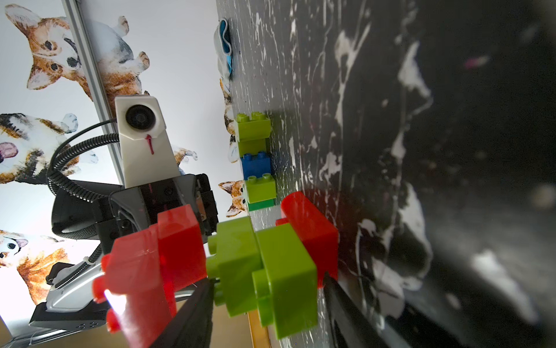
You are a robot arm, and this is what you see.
Compute the up-down displacement of the red lego brick seen at (315, 230) from the gripper's pointing axis in the end effector's frame. Give it in m. Answer: up by 0.024m
What is the lateral distance, with direction, from the gripper tips to the red lego brick seen at (315, 230) in m? Answer: right by 0.021m
How far ahead along the tool axis is the red lego brick seen at (315, 230) from the TCP in m? Answer: 0.011m
